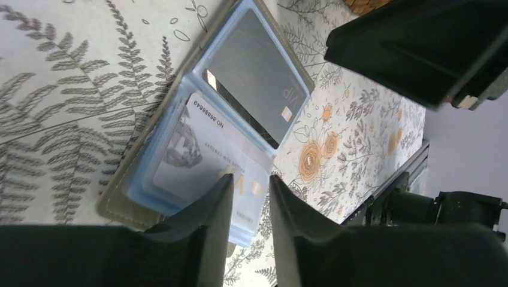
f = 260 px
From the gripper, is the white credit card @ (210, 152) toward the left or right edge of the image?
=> left
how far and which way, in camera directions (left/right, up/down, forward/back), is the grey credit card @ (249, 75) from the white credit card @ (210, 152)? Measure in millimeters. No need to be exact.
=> right: 22 millimeters; up: 49 millimeters; forward: 18 millimeters
